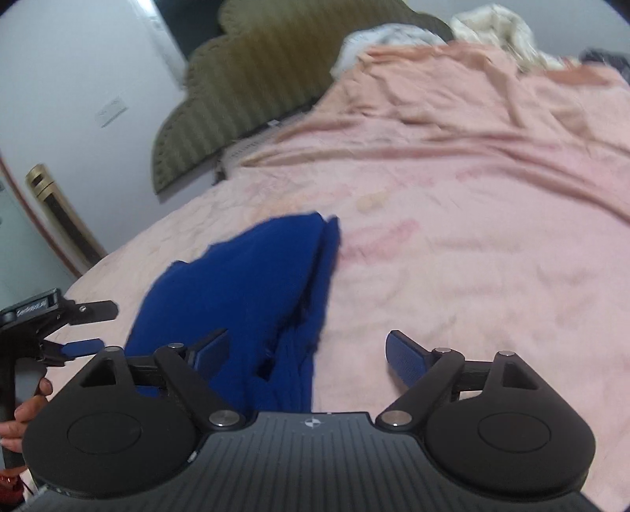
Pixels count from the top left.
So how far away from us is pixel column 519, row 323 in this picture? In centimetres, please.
Depth: 13.8 centimetres.
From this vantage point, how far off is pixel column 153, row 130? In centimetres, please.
121.3 centimetres.
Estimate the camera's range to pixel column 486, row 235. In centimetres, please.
Depth: 19.5 centimetres.
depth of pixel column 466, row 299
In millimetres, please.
169 millimetres from the camera.
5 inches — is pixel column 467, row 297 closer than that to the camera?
nope
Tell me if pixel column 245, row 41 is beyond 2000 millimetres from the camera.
nope
